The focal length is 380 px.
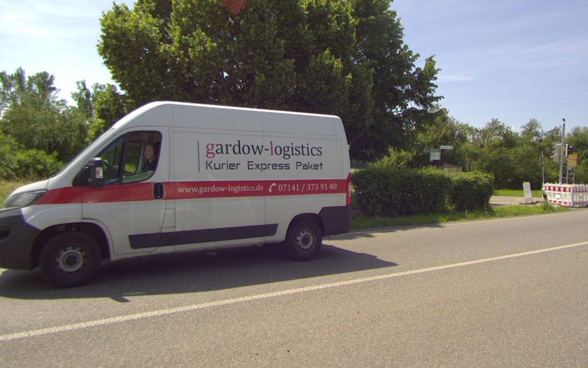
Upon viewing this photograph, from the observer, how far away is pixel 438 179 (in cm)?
1405

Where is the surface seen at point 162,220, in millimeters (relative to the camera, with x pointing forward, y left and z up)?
(5276, 1821, -486)

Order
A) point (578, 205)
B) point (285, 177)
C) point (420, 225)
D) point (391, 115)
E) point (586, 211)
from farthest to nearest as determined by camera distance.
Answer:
point (391, 115)
point (578, 205)
point (586, 211)
point (420, 225)
point (285, 177)

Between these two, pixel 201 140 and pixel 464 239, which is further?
pixel 464 239

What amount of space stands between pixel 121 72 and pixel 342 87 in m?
6.85

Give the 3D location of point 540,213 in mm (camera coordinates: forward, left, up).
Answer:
(14674, -9452, -1075)

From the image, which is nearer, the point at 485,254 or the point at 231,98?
the point at 485,254

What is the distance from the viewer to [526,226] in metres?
10.9

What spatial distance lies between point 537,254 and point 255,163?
17.9 ft

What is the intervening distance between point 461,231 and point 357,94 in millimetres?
6636

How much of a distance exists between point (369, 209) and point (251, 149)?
2595mm

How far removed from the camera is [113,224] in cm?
528

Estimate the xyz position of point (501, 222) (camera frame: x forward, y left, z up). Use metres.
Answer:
(11.73, -6.35, -1.14)

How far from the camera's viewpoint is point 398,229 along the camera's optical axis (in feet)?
33.2

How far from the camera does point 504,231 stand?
988cm

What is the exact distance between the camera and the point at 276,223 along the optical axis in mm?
6196

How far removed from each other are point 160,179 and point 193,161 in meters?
0.98

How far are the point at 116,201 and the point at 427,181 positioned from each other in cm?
1122

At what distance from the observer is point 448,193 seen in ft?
49.6

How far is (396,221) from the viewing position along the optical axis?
11.8 m

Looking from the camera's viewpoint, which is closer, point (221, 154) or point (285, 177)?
point (221, 154)

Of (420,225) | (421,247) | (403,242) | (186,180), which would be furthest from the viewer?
(420,225)

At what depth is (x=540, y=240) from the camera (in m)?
8.55
